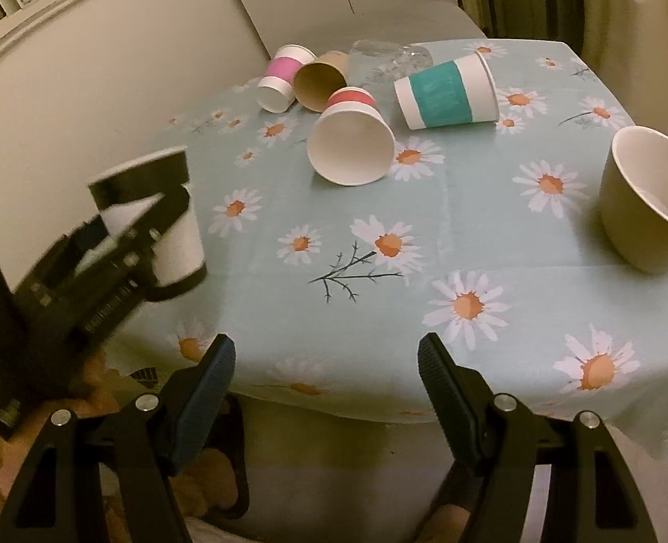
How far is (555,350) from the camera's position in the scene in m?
0.157

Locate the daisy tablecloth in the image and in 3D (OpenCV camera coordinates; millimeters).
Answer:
(432, 237), at (73, -25, 227)

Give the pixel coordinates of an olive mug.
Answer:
(656, 205)

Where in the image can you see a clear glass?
[388, 57]

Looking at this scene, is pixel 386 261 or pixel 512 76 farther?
pixel 512 76

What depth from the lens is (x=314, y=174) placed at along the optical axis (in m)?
0.306

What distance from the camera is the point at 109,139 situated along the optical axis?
2.271ft

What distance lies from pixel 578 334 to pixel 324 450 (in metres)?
0.520

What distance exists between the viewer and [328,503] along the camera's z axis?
485mm

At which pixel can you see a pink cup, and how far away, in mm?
[284, 75], 365 mm

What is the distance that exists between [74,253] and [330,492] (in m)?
0.565

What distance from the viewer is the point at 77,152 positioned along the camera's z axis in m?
0.598

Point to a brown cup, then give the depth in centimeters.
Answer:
(320, 80), 33.8 centimeters

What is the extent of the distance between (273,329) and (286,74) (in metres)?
0.334

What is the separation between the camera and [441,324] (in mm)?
192

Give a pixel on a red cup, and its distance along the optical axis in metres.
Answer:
(351,143), 0.249 metres

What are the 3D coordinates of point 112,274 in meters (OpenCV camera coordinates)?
(-0.095, 0.002, 0.114)

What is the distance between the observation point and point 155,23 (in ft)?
2.431

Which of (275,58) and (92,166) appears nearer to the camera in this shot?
(275,58)

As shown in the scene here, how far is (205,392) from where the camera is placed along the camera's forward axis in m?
0.085

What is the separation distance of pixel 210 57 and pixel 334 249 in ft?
4.198

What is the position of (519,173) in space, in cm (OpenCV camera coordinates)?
(15.6, -8.0, 22.8)

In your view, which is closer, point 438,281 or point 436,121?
point 438,281
